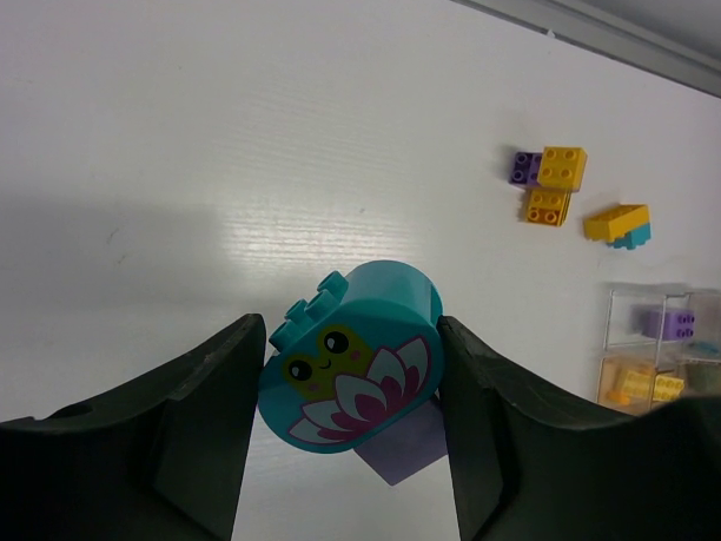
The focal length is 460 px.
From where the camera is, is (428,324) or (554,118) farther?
(554,118)

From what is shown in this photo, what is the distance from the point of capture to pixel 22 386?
0.288m

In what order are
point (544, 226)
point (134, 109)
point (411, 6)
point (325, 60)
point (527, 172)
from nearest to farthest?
point (134, 109), point (325, 60), point (411, 6), point (527, 172), point (544, 226)

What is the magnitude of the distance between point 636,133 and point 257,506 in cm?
53.3

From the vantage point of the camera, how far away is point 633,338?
541 mm

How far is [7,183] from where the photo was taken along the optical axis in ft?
0.895

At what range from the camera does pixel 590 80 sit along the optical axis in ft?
1.517

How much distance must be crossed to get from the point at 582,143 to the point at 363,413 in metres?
0.439

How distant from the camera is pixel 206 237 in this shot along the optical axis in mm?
324

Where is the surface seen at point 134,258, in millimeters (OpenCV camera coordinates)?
(-150, -8, 306)

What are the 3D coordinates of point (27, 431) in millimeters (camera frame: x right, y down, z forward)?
(-33, 16, 45)

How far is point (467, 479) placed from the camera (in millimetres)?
97

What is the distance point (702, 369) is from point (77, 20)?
28.10 inches

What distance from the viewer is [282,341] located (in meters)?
0.130

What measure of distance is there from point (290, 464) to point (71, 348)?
185 millimetres

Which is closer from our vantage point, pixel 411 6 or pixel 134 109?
pixel 134 109

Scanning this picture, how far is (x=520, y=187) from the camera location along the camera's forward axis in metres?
0.439

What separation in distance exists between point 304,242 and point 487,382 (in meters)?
0.279

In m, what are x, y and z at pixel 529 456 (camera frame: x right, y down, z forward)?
(0.023, 0.025, 0.060)

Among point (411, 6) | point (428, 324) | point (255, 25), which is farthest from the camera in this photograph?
point (411, 6)

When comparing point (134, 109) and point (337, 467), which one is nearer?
point (134, 109)

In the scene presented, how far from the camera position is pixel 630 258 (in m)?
0.521

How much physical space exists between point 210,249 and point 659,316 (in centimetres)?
48.5
